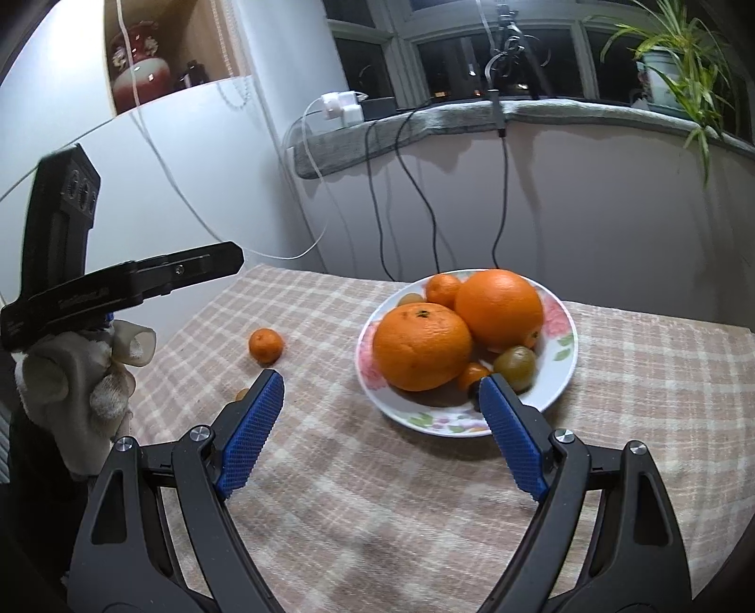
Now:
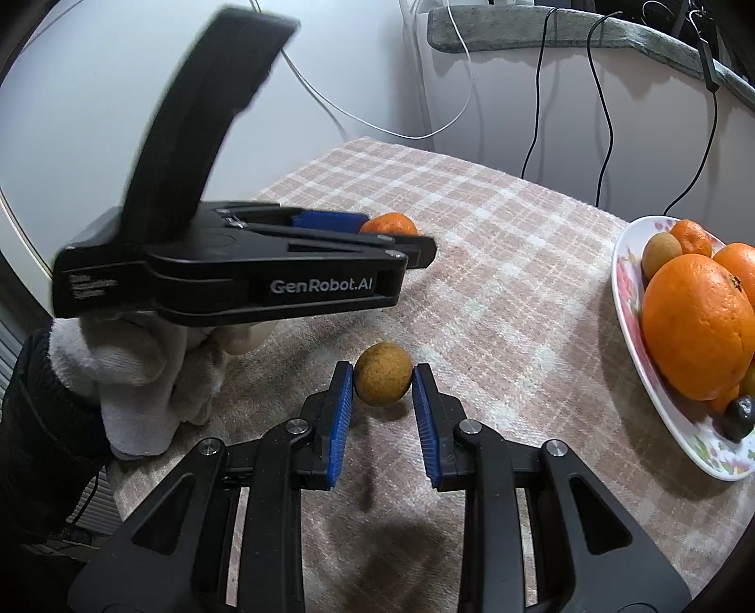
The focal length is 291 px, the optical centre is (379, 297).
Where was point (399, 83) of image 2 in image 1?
[282, 212]
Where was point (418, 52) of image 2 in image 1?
[293, 182]
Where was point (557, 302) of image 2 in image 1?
[348, 357]
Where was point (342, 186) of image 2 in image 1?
[242, 309]
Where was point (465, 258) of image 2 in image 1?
[301, 345]
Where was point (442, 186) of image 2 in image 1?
[298, 299]
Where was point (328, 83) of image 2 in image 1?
[227, 227]
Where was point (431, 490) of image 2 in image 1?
[274, 460]
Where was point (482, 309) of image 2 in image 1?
[303, 371]
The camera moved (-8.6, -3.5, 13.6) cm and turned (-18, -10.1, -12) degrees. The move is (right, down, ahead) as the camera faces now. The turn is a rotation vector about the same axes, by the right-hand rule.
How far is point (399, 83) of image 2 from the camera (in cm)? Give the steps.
Same point in image 1: (282, 212)
Lens distortion: too large to triangulate
Depth by eye ≈ 38.9 cm
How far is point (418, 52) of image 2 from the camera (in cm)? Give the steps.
Same point in image 1: (293, 182)
Lens distortion: too large to triangulate
Depth by eye ≈ 35.7 cm
